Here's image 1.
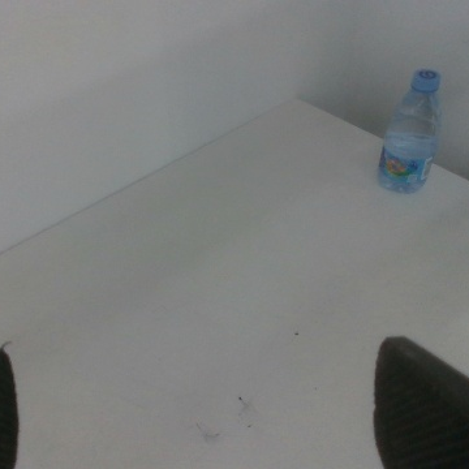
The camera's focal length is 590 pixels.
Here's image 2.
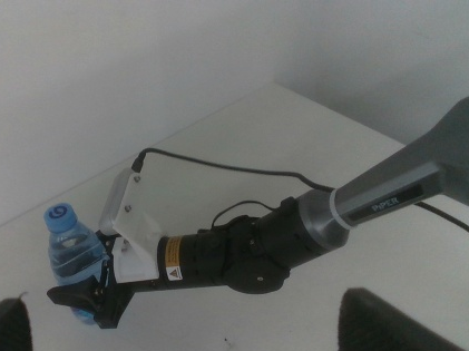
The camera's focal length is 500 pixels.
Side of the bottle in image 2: left.
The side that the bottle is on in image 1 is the right.
